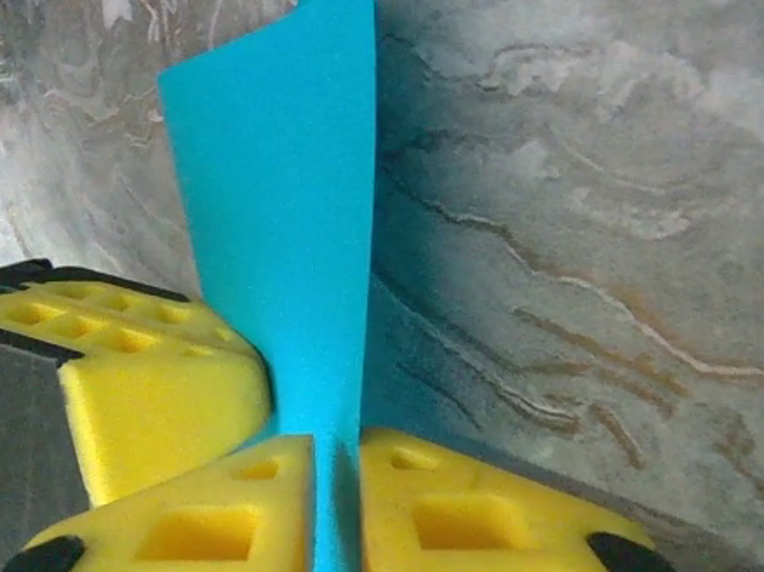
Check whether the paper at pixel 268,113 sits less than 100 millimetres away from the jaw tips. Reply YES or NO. YES
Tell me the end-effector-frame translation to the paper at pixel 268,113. 12 millimetres to the left, 34 millimetres up, 49 millimetres forward
